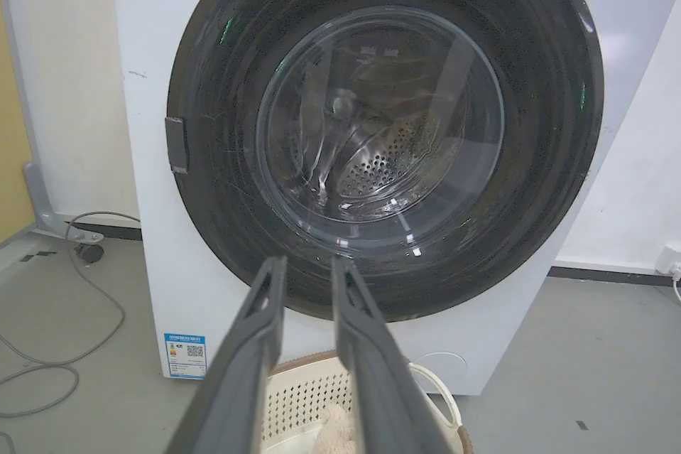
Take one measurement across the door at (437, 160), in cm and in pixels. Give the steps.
Actual size ≈ 48.5 cm
Edges: (169, 160), (590, 160)
Size in pixels = 590 − 169 = 421 px
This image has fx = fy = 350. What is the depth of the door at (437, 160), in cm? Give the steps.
Distance from the camera = focal length × actual size ÷ size in pixels = 350 × 48.5 ÷ 421 = 40.3 cm
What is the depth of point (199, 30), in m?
0.344
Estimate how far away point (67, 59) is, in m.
0.843
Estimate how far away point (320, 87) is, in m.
0.434
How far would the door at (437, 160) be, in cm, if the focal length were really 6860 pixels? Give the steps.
Distance from the camera = focal length × actual size ÷ size in pixels = 6860 × 48.5 ÷ 421 = 790.3 cm
